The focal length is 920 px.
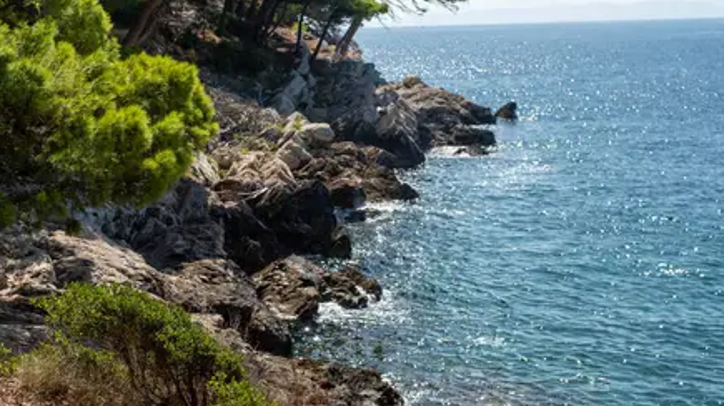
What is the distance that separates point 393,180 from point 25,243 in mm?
28802

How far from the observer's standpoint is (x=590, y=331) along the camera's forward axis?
28.2 m

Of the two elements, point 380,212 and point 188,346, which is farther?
point 380,212

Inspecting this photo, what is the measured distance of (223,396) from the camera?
12.7 m

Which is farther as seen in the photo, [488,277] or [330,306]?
[488,277]

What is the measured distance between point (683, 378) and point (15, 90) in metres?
19.0

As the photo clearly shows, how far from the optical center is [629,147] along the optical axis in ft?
224

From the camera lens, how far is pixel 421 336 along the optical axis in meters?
27.0

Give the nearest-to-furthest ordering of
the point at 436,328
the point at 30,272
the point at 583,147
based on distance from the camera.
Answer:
the point at 30,272 < the point at 436,328 < the point at 583,147

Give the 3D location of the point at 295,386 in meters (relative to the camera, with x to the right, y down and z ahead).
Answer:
(-1.29, 3.56, 17.99)

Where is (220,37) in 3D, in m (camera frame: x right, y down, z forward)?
(-8.28, -9.69, 53.59)

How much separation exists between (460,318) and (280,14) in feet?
144

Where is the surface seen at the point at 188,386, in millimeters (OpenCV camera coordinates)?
(-2500, 2655, 13349)

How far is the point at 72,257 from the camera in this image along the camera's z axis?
64.0ft

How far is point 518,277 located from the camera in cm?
3401

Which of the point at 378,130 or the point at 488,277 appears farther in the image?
the point at 378,130

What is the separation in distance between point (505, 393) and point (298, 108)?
32.2m

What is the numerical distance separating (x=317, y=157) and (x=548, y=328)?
18.8m

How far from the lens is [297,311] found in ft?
89.0

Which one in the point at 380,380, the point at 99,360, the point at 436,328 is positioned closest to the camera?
the point at 99,360

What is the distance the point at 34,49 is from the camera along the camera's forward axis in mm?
13469

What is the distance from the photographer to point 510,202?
1846 inches

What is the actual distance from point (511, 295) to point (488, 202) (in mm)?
15158
